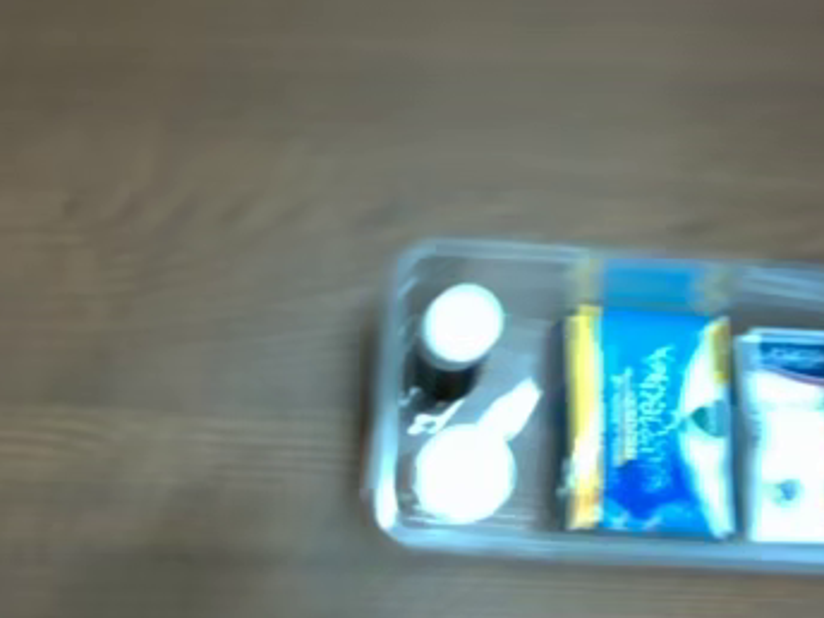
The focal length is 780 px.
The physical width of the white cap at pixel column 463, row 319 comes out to 3.2 cm.
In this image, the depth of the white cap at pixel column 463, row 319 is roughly 31.7 cm.
